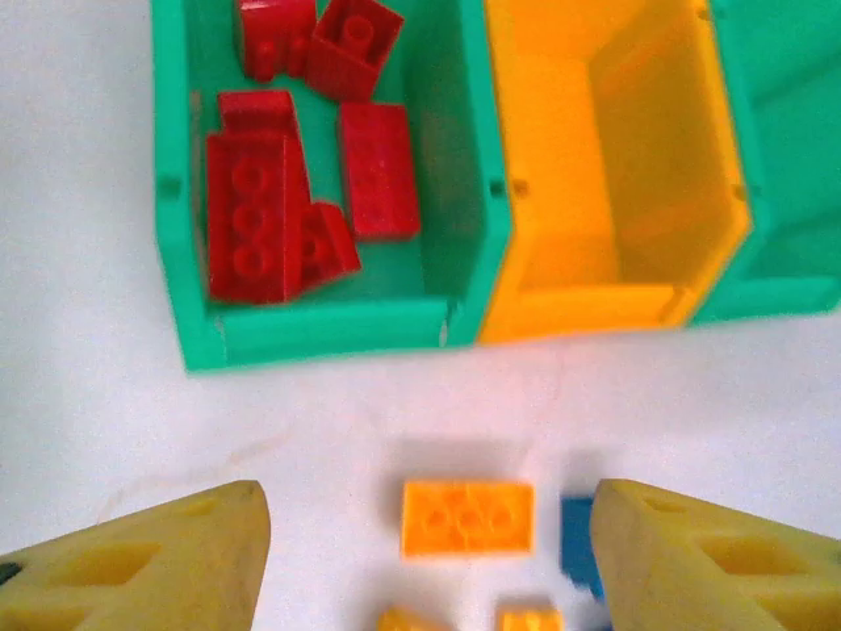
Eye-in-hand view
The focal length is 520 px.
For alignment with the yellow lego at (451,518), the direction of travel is right.
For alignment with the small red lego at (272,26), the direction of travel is left.
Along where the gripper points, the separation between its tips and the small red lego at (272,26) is 17.7cm.
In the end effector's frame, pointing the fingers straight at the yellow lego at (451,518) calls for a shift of 1.1cm to the right and 11.0cm down.
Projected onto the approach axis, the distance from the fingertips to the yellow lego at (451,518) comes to 9.9cm.
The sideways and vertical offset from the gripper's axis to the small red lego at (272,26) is 6.5cm to the left and 8.8cm up.
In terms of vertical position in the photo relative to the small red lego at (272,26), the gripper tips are further down.
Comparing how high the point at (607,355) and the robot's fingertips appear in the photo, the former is higher.
